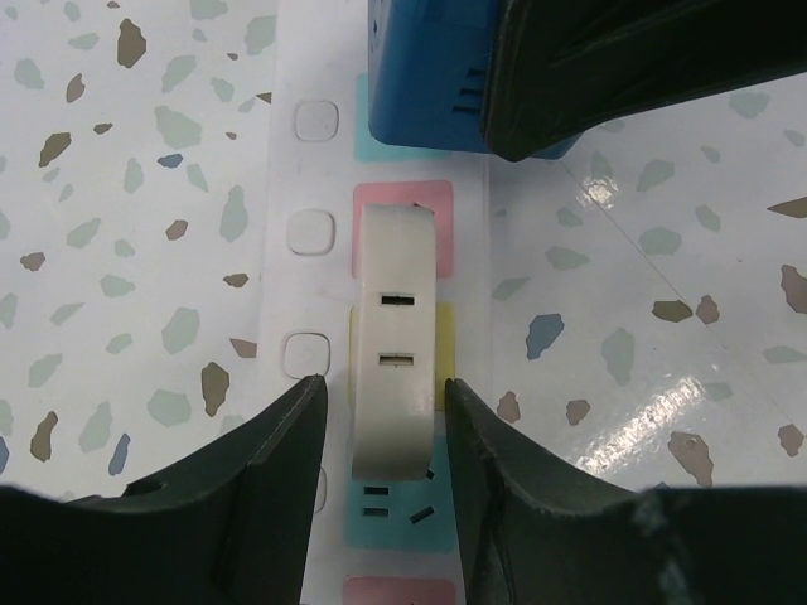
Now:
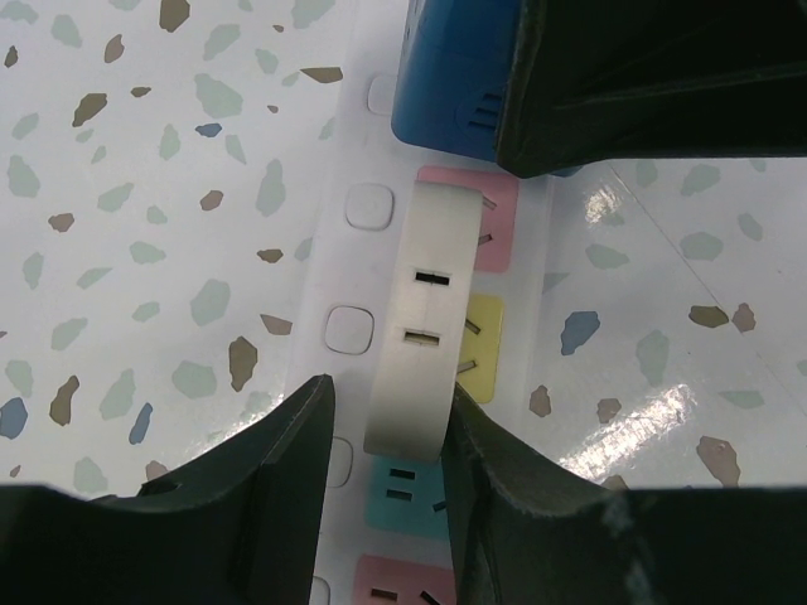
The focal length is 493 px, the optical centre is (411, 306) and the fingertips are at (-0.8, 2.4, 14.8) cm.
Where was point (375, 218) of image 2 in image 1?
[317, 243]
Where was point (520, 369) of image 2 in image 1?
[480, 374]
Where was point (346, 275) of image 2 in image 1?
[296, 301]
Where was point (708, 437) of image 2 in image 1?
[678, 433]
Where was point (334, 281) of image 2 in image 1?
[285, 309]
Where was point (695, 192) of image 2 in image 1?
[651, 187]
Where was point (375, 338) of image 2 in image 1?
[334, 362]
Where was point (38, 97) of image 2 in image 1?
[5, 140]
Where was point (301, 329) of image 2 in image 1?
[261, 357]
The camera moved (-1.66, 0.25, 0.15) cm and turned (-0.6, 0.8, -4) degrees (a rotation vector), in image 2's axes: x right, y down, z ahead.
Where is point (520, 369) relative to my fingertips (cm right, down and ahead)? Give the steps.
Same point in image 1: (480, 374)
Lens distortion: small
Corrected for the turn = (480, 374) rotated by (0.6, -0.8, 4) degrees = (468, 373)
Parallax in x = 468 - 520 = -52 px
Pixels from centre = 468 - 411 = 57 px
Depth = (focal length · move right - pixels from centre · move ahead) / parallax = (493 · (-1.66) - 57 · 0.15) / (-52) = (-818.38 - 8.55) / (-52) = -826.93 / (-52) = 15.9 cm
Right of the camera = (x - centre x) · depth / focal length = (520 - 411) · 15.9 / 493 = 3.5 cm
Down from the camera = (y - centre y) · depth / focal length = (369 - 306) · 15.9 / 493 = 2.0 cm
From the fingertips = (right, down, depth) - fingertips = (3.5, 2.0, 15.9) - (-0.8, 2.4, 14.8) = (4.3, -0.4, 1.1) cm
Between the fingers? maybe
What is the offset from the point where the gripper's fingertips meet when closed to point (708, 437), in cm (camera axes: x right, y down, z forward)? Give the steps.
Same point in image 1: (678, 433)
Lens distortion: small
Corrected for the turn = (678, 433) rotated by (0.6, -0.8, 4) degrees = (659, 444)
Parallax in x = 659 - 708 = -49 px
Pixels from centre = 659 - 411 = 248 px
Depth = (focal length · move right - pixels from centre · move ahead) / parallax = (493 · (-1.66) - 248 · 0.15) / (-49) = (-818.38 - 37.2) / (-49) = -855.58 / (-49) = 17.5 cm
Right of the camera = (x - centre x) · depth / focal length = (708 - 411) · 17.5 / 493 = 10.5 cm
Down from the camera = (y - centre y) · depth / focal length = (437 - 306) · 17.5 / 493 = 4.7 cm
From the fingertips = (right, down, depth) - fingertips = (10.5, 4.7, 17.5) - (-0.8, 2.4, 14.8) = (11.3, 2.3, 2.7) cm
Between the fingers? no
